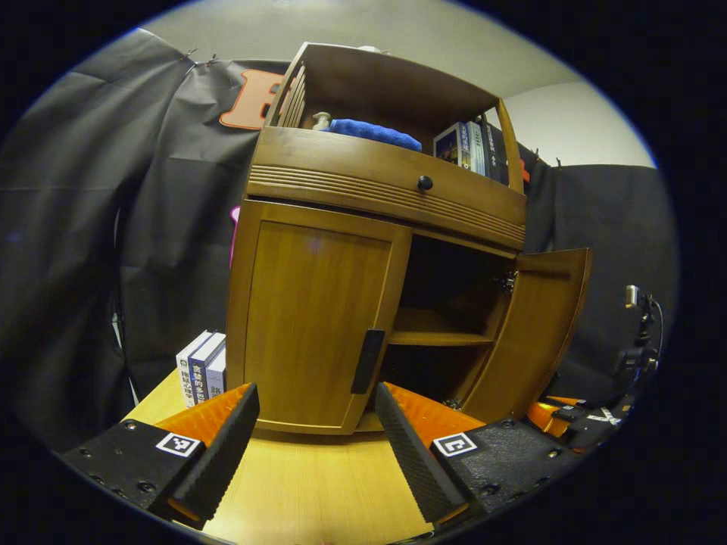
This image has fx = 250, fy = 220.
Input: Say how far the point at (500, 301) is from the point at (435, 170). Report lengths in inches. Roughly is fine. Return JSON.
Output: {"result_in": 13}
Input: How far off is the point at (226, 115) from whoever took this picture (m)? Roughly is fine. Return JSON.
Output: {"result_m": 0.57}
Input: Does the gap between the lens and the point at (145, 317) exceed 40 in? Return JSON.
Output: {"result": false}
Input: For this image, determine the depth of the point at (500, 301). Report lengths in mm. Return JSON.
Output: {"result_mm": 467}
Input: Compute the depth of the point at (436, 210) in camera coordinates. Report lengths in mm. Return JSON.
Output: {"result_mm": 381}
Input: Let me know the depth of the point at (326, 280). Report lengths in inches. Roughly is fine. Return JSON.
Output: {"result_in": 14}
